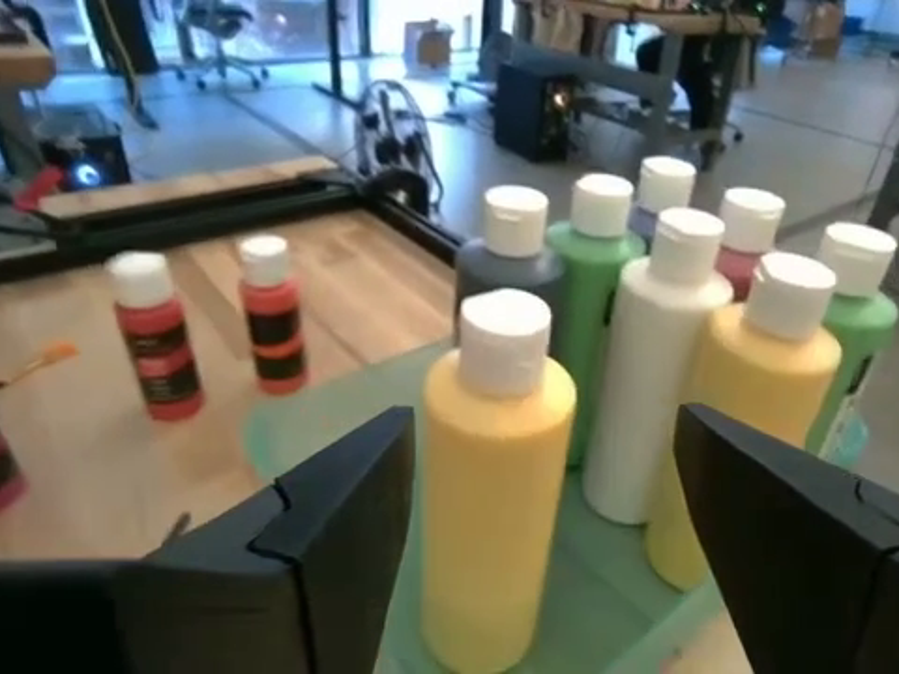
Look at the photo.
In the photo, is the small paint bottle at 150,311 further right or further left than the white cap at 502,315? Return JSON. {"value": "left"}
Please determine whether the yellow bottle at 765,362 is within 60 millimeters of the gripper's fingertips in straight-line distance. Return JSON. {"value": false}
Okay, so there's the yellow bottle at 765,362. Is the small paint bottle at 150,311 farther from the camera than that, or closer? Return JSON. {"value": "farther"}
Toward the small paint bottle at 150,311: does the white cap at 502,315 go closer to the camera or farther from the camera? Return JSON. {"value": "farther"}
